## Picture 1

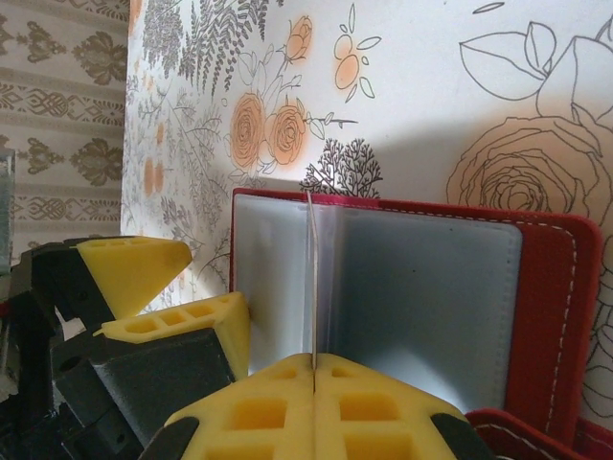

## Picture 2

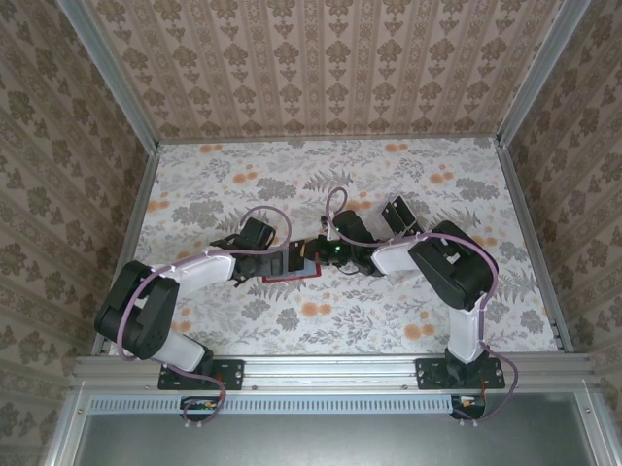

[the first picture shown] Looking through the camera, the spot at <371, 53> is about 124 mm away.
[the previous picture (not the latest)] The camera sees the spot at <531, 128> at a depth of 84 mm.
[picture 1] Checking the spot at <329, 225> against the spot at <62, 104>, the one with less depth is the spot at <329, 225>.
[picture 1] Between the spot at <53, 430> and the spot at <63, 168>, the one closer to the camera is the spot at <53, 430>.
